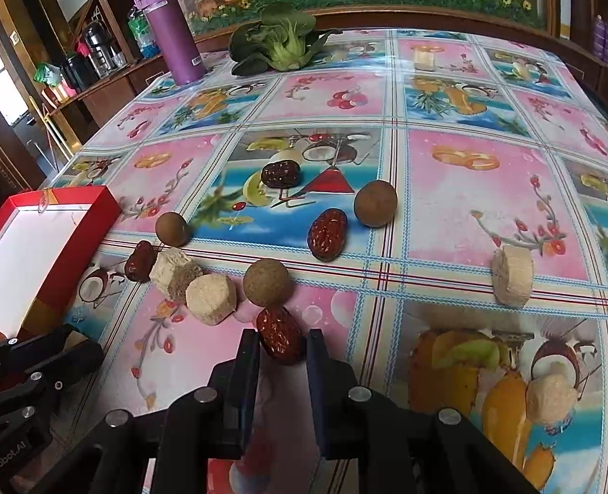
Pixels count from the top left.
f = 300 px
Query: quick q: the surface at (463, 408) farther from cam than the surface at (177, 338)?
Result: no
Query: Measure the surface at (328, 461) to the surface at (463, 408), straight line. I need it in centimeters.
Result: about 6.0 centimetres
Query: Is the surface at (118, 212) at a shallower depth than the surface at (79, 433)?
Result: no
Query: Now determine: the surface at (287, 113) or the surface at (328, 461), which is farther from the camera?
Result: the surface at (287, 113)
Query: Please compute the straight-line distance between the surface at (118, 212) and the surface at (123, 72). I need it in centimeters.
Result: about 142.3 centimetres
